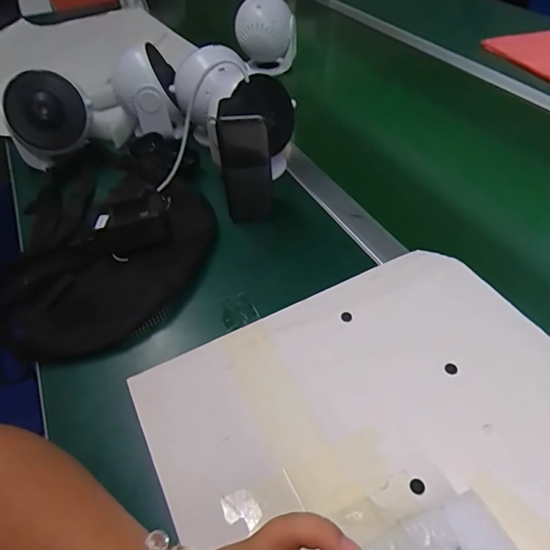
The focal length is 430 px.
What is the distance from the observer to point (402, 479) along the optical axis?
0.307 metres

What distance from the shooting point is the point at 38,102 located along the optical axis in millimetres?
576

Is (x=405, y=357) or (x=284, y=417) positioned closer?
(x=284, y=417)

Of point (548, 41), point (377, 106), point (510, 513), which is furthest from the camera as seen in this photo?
point (377, 106)

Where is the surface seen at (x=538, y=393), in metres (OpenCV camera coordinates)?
(0.214, 0.097, 0.347)

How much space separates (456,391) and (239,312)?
208 mm

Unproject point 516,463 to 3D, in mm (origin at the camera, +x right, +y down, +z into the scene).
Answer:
(176, 138, 309)

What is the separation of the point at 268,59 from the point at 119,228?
0.535 metres

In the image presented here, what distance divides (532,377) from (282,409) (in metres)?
0.211

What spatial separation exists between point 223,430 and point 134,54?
20.36 inches

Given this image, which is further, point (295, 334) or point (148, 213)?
point (148, 213)

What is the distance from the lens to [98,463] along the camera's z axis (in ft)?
1.060

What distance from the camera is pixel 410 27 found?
48.58 inches

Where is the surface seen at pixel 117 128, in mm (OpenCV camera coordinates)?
(-241, -224, 663)

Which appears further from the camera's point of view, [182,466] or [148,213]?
[148,213]

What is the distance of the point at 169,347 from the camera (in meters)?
0.400

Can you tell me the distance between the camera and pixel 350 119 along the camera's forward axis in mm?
1724

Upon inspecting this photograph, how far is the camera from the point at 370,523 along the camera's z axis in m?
0.286

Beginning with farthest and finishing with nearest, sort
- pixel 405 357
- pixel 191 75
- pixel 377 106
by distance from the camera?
pixel 377 106
pixel 191 75
pixel 405 357

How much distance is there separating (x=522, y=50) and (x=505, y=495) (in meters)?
0.898

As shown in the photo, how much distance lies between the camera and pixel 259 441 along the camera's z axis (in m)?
0.334

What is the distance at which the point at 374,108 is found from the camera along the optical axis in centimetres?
174.9

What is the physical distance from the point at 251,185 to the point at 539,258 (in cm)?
120.5
